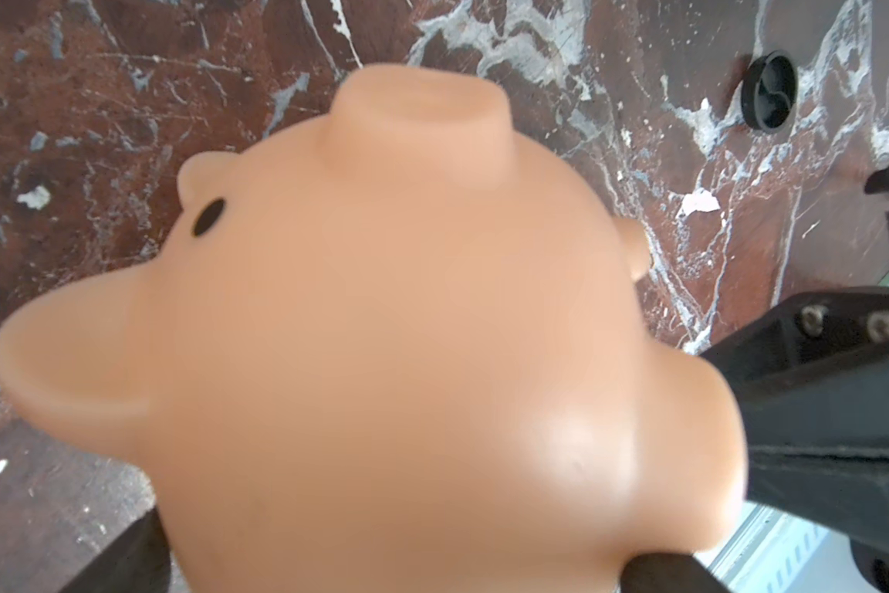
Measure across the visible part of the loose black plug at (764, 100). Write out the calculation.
True size ~ 3.9 cm
Opposite edges: (755, 130), (781, 52)
Apparent size = sqrt((781 - 755)**2 + (130 - 52)**2) = 82 px
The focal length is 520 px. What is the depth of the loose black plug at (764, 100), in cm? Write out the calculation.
Depth = focal length * true size / apparent size = 520 * 3.9 / 82 = 24.7 cm
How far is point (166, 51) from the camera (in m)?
0.13
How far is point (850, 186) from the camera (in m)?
0.31
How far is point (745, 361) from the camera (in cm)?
13.0
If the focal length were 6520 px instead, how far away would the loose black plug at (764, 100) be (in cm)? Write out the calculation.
Depth = focal length * true size / apparent size = 6520 * 3.9 / 82 = 310.1 cm
